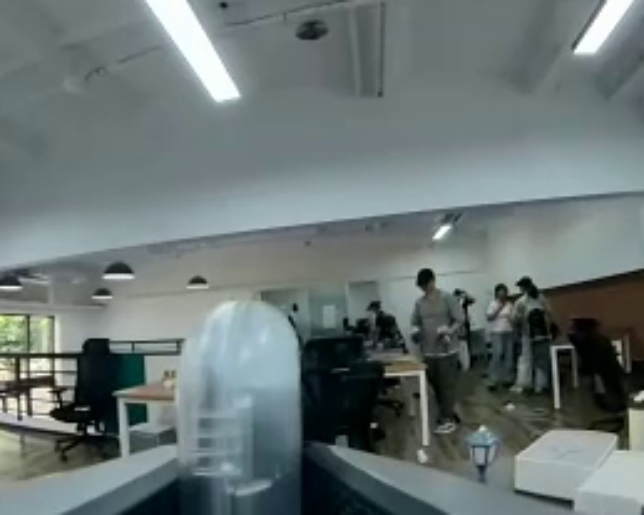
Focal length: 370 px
Is the spot at (48,31) further back in the scene than the spot at (123,264)? no
Let me know the depth of the spot at (570,237). Report lengths in centimeters. Roughly is fine. Leave out the unit. 498
Could you figure out which of the spot at (364,11) and the spot at (488,46) is farther away? spot at (488,46)
does the camera sit more than 900 centimetres from the spot at (50,138) no
At what distance from the camera does the spot at (157,41) appear in centimeters? Roughly is fine. Leave out the unit. 283
If I drew a straight line from the spot at (570,237) to the spot at (50,138), how long would it be in centimeters? Roughly is fine. Leave out the unit. 722
Give the 3D distance separating the spot at (48,31) and the spot at (123,264). Report lengths in centimeters. Roughly is fine. Leave out the unit. 373
